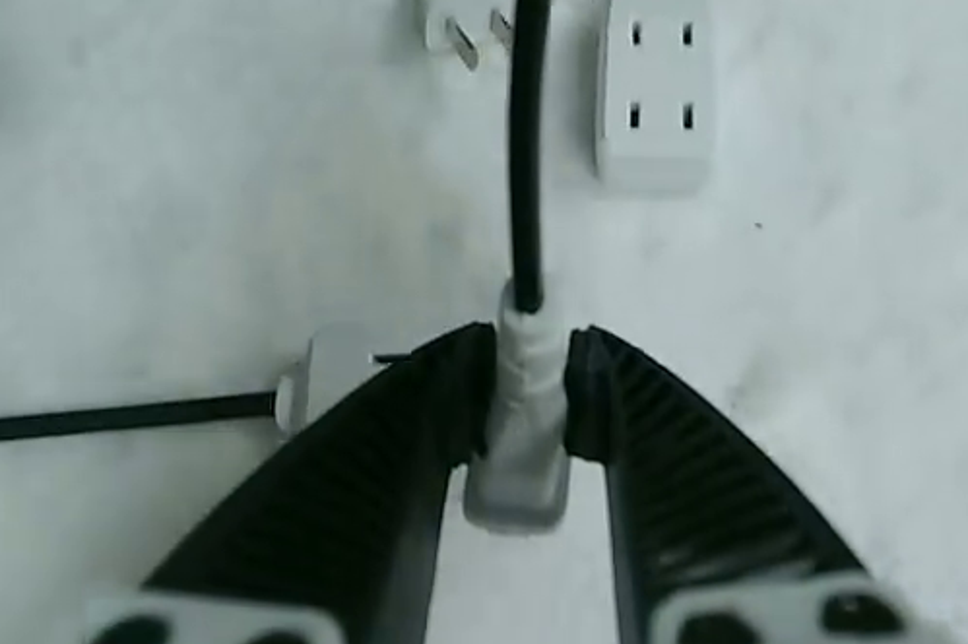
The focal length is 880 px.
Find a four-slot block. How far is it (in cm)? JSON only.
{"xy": [654, 76], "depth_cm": 21.3}
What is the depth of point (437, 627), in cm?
17.9
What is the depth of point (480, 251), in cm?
21.3
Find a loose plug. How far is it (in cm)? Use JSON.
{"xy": [460, 18], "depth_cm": 22.9}
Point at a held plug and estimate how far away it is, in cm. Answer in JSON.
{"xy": [516, 427], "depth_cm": 12.5}
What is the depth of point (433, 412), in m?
0.110
